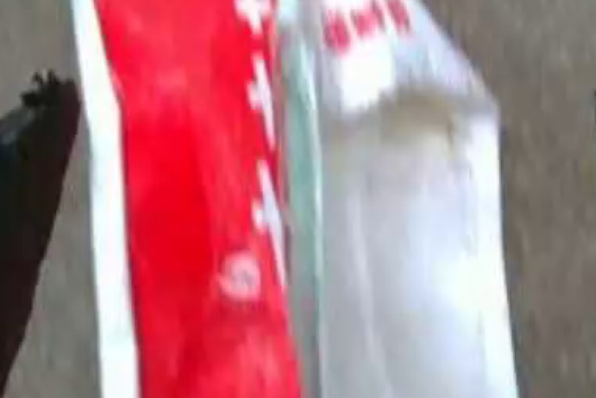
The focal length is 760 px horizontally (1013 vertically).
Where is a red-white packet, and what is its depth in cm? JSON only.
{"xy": [216, 22], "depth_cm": 16.9}
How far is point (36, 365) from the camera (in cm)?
18.2
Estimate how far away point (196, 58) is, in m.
0.169
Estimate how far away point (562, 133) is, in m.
0.174
